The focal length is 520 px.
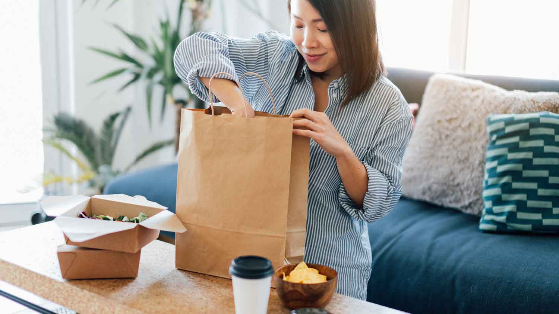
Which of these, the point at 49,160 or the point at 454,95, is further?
the point at 49,160

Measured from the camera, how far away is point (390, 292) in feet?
5.60

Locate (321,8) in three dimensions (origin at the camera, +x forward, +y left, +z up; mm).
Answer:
(1089, -86, 309)

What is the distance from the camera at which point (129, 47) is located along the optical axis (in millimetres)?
3191

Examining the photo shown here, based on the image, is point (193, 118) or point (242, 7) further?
point (242, 7)

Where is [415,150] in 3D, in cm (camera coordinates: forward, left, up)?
(215, -56, 3)

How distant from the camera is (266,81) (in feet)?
4.14

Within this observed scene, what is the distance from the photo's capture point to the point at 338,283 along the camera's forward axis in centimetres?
118

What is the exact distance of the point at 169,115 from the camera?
3355 mm

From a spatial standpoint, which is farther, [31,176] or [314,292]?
[31,176]

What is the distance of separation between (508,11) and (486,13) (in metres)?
0.10

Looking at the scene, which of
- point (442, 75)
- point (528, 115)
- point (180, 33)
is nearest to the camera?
point (528, 115)

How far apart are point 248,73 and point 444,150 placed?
51.3 inches

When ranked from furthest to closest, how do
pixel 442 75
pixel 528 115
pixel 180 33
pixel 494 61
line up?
pixel 180 33
pixel 494 61
pixel 442 75
pixel 528 115

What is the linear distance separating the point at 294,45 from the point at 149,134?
223 cm

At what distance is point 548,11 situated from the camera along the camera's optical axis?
2414 mm

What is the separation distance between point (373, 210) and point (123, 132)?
2.43m

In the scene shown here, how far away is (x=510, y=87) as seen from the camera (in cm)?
211

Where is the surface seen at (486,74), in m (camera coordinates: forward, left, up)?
(2.22, -0.88, 0.35)

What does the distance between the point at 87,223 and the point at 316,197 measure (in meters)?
0.49

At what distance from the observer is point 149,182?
2.31 metres

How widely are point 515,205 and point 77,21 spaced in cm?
244

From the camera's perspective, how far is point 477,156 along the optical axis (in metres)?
1.97
